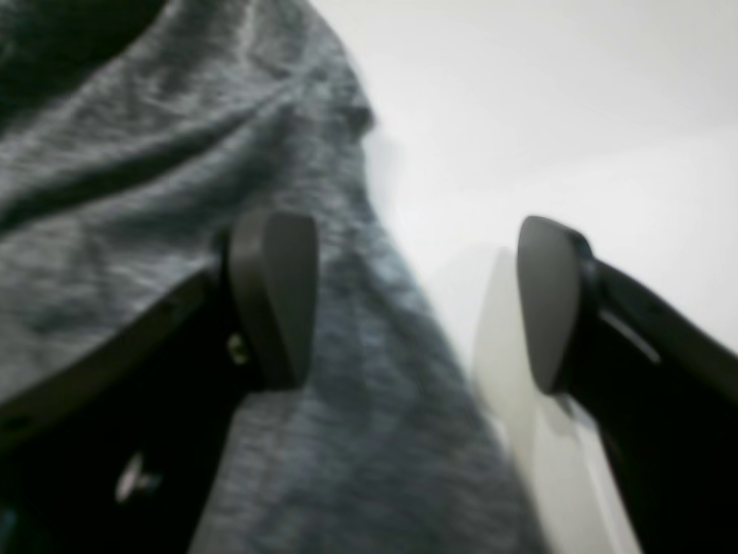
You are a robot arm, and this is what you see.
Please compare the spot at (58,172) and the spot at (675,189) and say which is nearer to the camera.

spot at (675,189)

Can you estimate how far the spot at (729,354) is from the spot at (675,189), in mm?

75

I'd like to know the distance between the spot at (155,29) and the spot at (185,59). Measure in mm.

14

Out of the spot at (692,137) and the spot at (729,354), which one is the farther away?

spot at (692,137)

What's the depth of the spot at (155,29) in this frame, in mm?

140

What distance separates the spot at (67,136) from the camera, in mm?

139

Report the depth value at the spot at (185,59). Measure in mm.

139

